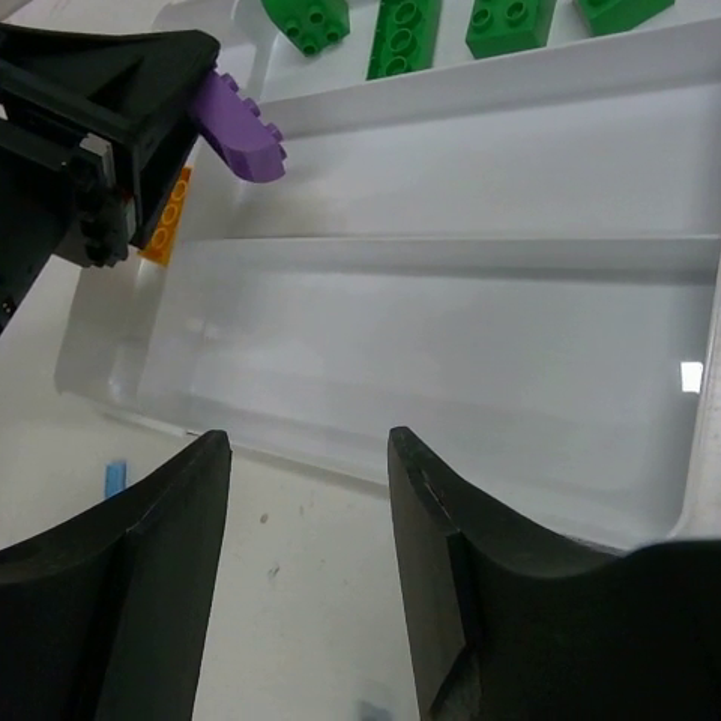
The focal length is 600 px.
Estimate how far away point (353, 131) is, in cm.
32.3
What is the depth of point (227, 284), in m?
0.353
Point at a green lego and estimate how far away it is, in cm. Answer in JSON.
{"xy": [404, 41], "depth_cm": 30.6}
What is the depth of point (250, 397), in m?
0.328
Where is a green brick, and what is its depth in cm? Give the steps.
Pixel: (314, 26)
Edge pixels: (278, 28), (349, 28)
Size in pixels = 349 − 278 = 71 px
Physical size ≈ 4.0 cm
Depth = focal length × physical size ÷ size in pixels = 600 × 4.0 ÷ 71 = 33.8 cm
